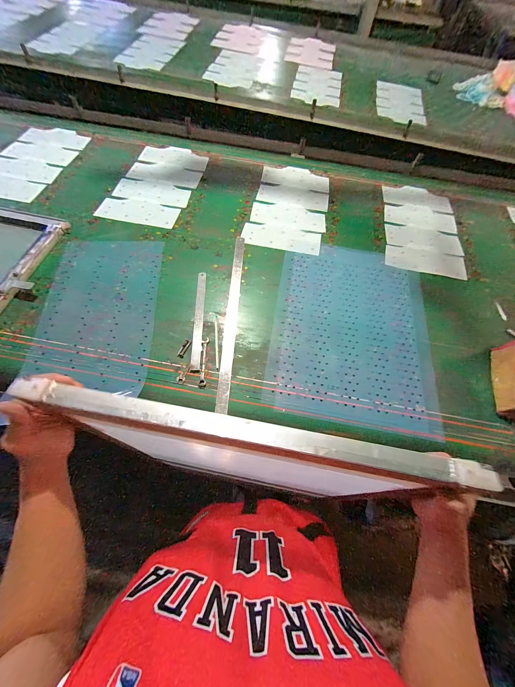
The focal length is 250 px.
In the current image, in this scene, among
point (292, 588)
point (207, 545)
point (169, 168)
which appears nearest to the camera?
point (292, 588)

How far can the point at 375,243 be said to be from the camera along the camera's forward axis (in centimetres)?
91.0

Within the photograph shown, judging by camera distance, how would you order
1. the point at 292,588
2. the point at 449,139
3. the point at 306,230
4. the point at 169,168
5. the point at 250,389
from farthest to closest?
1. the point at 449,139
2. the point at 169,168
3. the point at 306,230
4. the point at 250,389
5. the point at 292,588

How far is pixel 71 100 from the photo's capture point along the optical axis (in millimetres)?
1119

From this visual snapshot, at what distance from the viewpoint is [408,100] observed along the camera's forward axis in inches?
57.00

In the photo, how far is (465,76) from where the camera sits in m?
1.513

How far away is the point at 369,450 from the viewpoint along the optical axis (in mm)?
272

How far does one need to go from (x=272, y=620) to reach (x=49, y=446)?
1.122ft

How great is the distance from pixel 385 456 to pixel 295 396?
38.2 centimetres

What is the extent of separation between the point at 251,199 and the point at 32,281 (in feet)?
2.565

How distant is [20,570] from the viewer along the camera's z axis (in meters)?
0.311

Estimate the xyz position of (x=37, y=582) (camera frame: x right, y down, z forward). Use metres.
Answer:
(-0.284, 0.308, 0.322)

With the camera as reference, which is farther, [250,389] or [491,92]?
[491,92]

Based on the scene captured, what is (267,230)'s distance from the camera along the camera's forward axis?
906 mm

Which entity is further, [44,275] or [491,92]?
[491,92]

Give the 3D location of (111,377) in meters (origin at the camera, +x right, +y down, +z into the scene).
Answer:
(-0.370, 0.087, 0.635)

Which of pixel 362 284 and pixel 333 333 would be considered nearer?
pixel 333 333

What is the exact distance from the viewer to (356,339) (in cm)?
73.3

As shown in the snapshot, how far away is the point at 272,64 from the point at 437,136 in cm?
117.2

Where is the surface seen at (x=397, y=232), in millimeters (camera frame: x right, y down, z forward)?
(526, -415, 935)

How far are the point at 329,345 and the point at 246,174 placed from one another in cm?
81.8

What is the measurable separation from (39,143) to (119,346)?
3.369ft

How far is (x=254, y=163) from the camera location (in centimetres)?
105.6
